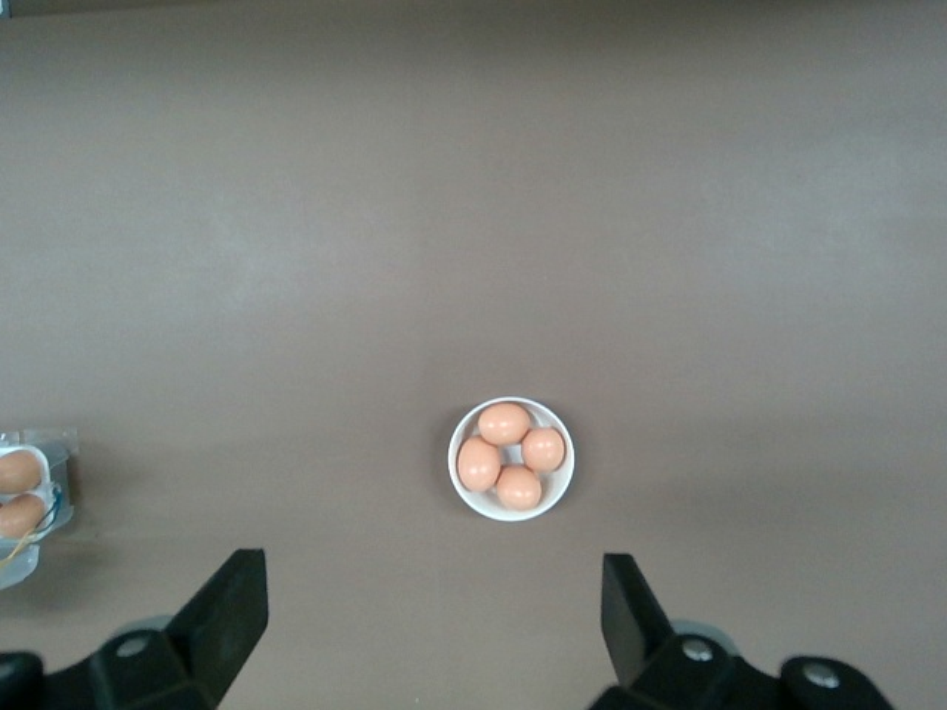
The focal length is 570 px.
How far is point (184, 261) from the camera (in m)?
0.584
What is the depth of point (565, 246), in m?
0.571
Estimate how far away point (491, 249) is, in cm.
57.4
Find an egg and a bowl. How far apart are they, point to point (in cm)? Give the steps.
Egg: at (518, 484), depth: about 53.5 cm
Bowl: at (554, 481), depth: about 55.9 cm
Difference across the image: about 3.7 cm
Depth difference = 55.9 - 53.5 = 2.4 cm
Total distance = sqrt(difference across the image^2 + depth difference^2) = sqrt(3.7^2 + 2.4^2) = 4.4 cm
